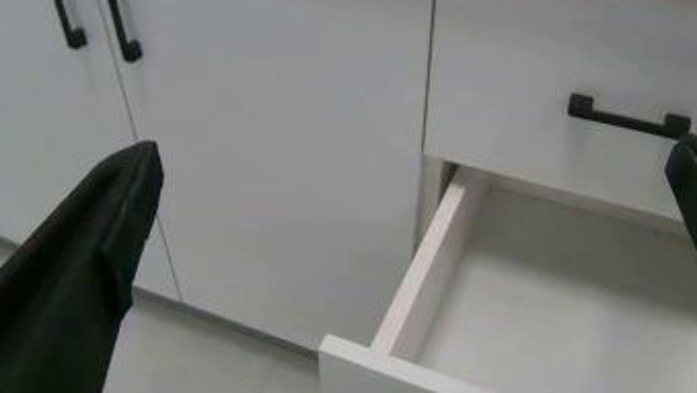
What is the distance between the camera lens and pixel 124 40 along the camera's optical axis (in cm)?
75.8

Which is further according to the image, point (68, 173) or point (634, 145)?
point (68, 173)

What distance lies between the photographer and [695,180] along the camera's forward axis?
119mm

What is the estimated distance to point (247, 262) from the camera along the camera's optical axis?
95.1cm

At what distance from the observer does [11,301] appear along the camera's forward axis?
0.091 meters

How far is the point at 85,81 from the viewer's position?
0.853 metres

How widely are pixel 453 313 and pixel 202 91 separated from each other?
15.17 inches

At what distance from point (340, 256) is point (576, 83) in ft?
1.268

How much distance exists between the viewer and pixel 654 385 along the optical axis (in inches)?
27.85

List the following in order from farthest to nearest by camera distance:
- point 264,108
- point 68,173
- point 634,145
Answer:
1. point 68,173
2. point 264,108
3. point 634,145

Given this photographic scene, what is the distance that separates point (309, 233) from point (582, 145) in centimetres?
36.9

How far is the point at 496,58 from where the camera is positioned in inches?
24.08

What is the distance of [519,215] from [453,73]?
301mm

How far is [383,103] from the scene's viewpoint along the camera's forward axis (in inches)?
27.24

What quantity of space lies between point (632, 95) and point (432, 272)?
25.2 cm

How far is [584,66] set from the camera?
0.582 m

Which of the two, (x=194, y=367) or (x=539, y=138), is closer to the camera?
(x=539, y=138)

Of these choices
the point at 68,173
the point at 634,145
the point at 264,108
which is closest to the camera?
the point at 634,145

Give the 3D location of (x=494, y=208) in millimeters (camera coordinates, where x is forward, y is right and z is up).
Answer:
(879, 193, -17)

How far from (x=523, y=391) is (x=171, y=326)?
0.666 metres

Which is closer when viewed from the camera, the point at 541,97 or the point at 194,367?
the point at 541,97

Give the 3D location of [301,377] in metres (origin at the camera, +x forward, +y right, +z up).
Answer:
(1.091, -0.075, -0.293)

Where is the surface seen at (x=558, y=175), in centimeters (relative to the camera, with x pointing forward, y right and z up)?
(66.1, 20.9, 2.0)
